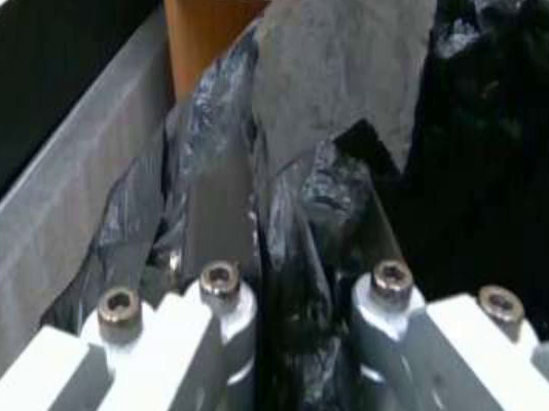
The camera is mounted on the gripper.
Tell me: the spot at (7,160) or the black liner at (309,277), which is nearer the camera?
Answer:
the black liner at (309,277)
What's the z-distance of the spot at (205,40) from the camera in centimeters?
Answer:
56.5 centimeters
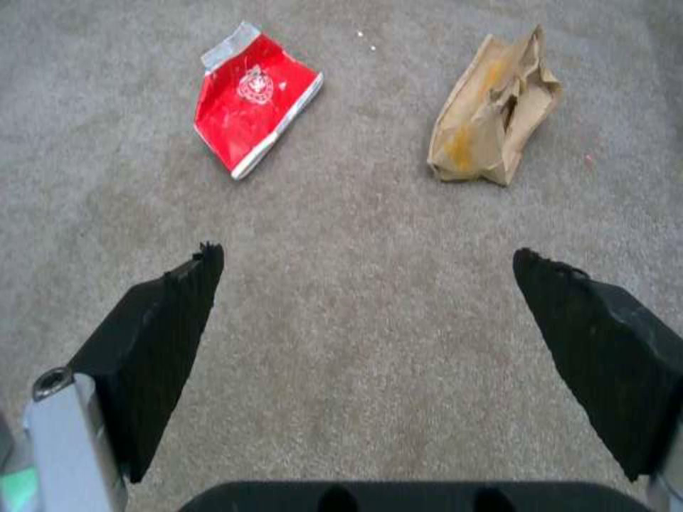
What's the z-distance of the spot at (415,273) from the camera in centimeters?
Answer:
33.1 centimeters
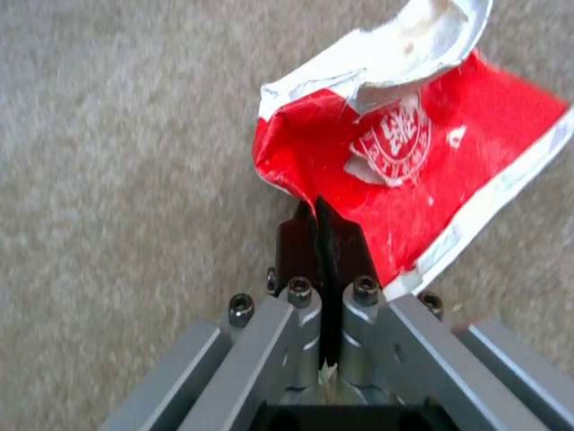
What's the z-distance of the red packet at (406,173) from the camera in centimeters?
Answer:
13.0 centimeters
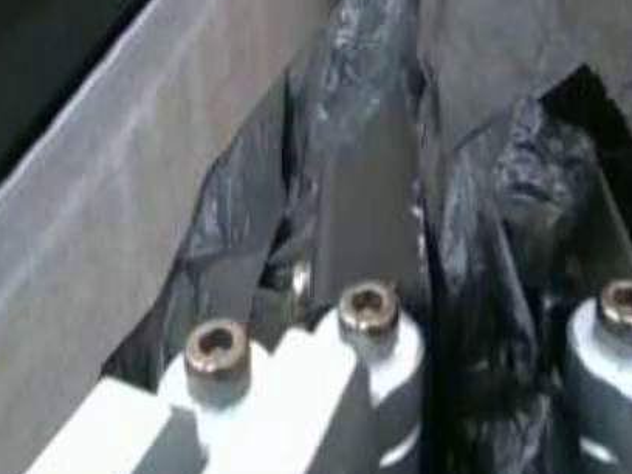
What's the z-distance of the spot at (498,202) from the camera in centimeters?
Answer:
10.6 centimeters
